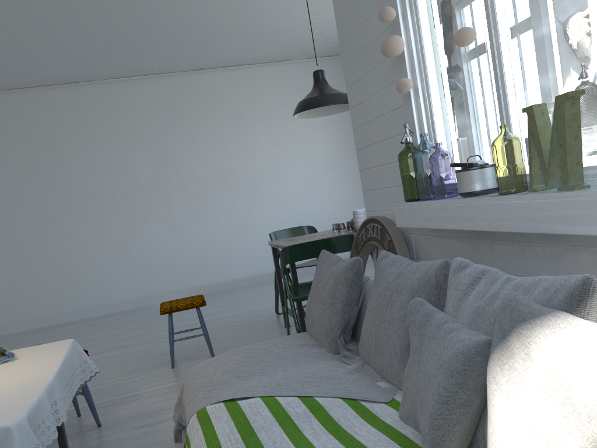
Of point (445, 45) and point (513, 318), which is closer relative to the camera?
point (513, 318)

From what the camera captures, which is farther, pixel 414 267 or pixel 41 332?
pixel 41 332

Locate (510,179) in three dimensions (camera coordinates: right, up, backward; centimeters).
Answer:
(346, 88, -844)

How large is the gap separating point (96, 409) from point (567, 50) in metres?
3.84

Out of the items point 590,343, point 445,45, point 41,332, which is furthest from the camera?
point 41,332

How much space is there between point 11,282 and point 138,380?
4.61 meters

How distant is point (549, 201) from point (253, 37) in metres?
6.40

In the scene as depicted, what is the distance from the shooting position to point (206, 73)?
858 centimetres

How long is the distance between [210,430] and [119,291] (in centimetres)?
676

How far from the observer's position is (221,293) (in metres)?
8.41

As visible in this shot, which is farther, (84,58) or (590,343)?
(84,58)

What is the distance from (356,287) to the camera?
8.65 ft

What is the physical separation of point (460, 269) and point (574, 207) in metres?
0.40

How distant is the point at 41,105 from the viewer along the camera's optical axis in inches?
315

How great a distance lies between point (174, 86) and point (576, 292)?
8103 mm

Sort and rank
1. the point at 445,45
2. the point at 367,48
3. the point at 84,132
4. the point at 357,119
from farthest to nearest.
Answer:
the point at 84,132 > the point at 357,119 > the point at 367,48 > the point at 445,45

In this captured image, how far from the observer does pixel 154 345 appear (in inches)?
224

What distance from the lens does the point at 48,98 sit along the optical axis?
802 cm

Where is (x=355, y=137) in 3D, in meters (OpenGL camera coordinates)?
(0.41, 0.68, -3.69)

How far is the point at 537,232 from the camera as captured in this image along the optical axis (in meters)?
1.77

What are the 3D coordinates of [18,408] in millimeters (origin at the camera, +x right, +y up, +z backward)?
(-1104, -688, -2036)

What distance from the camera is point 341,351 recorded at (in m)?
2.49

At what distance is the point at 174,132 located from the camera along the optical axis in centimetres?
848
